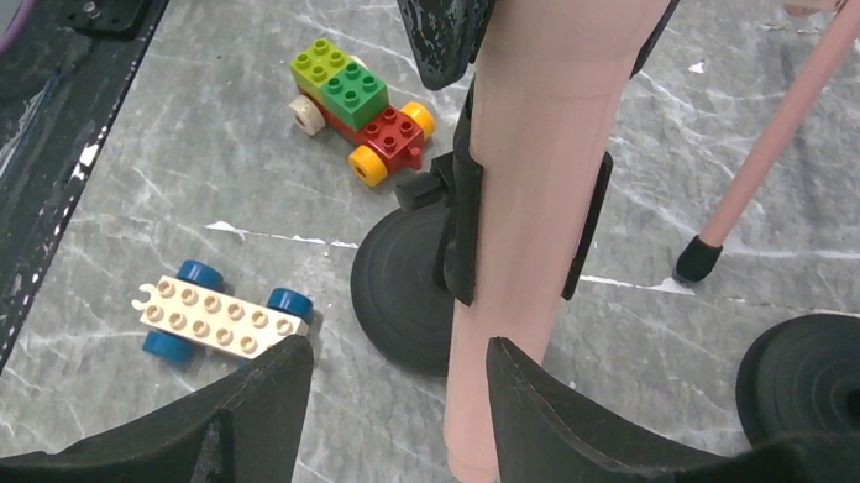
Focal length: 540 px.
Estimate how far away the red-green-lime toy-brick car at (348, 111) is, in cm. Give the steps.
Physical span ≈ 10.6 cm
Opposite edges: (292, 71), (420, 163)
Apparent span = √((420 - 292)² + (163 - 71)²) = 158 px
Depth = focal length × physical span / apparent span = 540 × 10.6 / 158 = 36.2 cm
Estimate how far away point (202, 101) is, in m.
0.415
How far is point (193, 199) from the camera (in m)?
0.384
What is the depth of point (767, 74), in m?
0.388
